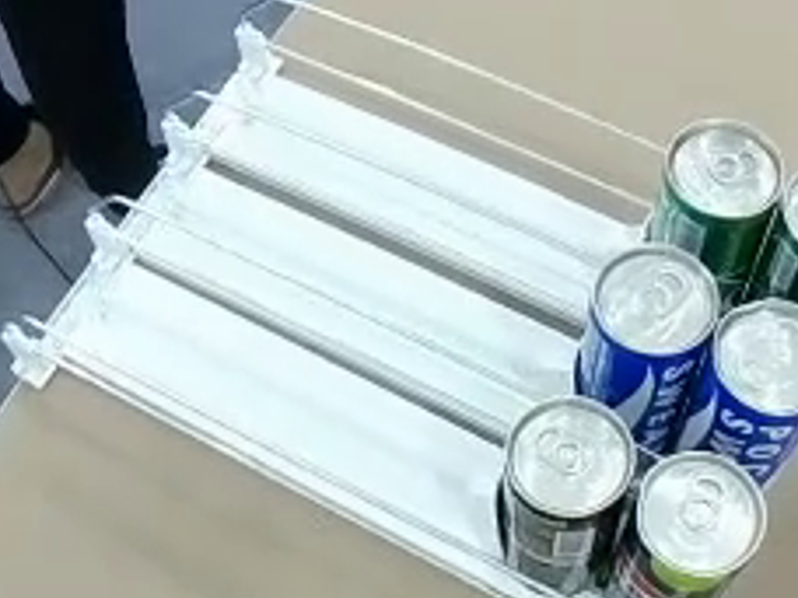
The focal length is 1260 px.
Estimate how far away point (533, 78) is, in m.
0.71
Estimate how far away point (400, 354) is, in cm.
64.3
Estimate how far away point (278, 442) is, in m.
0.63
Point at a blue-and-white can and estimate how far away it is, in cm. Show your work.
Pixel: (656, 305)
Endpoints: (589, 329), (704, 360)
Size in pixels = √((704 - 589)² + (360 - 329)²) = 119 px
Real size ≈ 4.8 cm
Depth = focal length · real size / size in pixels = 1260 · 4.8 / 119 = 50.8 cm
